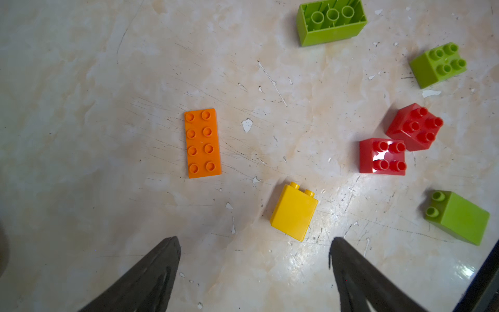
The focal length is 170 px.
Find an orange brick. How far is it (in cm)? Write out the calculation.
Pixel: (203, 142)
Opposite edges: (198, 110), (205, 176)
Apparent size = sqrt((205 - 198)^2 + (176 - 110)^2) = 66 px
True size: about 6.3 cm
Distance = focal length * true size / apparent size = 170 * 6.3 / 66 = 16.2 cm
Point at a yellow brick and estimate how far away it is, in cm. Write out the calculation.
Pixel: (294, 213)
Opposite edges: (285, 233), (302, 192)
Apparent size = sqrt((302 - 285)^2 + (233 - 192)^2) = 44 px
True size: about 3.9 cm
Distance = focal length * true size / apparent size = 170 * 3.9 / 44 = 15.1 cm
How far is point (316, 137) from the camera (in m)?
0.185
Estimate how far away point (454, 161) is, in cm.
18.3
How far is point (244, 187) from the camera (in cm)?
17.8
